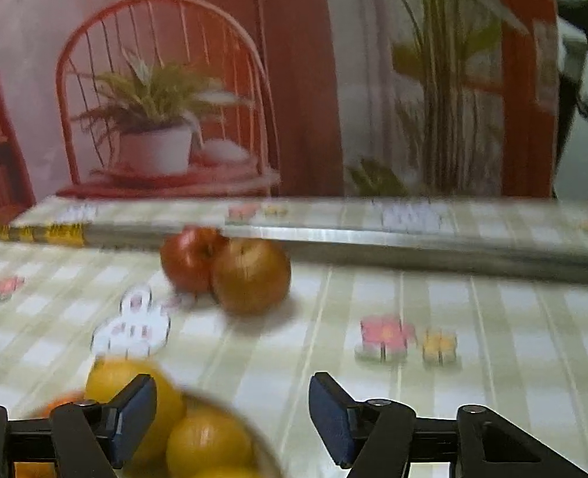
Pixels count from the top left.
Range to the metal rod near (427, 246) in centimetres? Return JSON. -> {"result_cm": 38.2}
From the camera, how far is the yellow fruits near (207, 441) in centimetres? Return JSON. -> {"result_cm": 18.9}
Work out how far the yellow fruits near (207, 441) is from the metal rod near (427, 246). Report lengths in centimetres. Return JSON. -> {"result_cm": 26.7}
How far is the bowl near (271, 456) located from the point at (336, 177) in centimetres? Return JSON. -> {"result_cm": 60.1}
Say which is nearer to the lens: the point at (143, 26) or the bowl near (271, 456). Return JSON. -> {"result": "bowl near (271, 456)"}
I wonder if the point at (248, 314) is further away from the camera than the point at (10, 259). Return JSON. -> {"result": false}
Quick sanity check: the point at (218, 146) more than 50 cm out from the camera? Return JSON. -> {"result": true}
